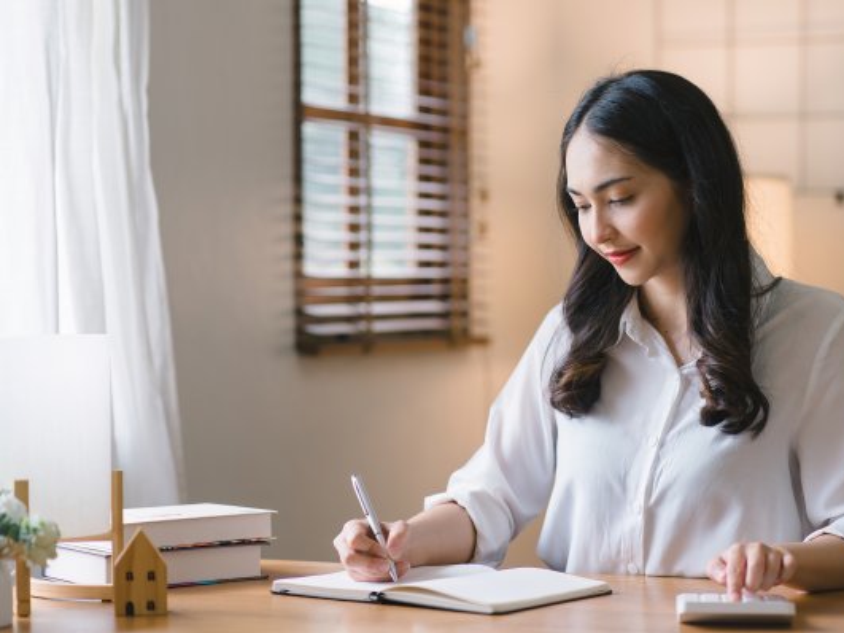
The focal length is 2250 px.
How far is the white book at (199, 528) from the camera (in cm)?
265.2
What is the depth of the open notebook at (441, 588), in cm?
250.0
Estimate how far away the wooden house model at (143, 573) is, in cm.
243.2
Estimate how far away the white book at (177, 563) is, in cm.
261.8
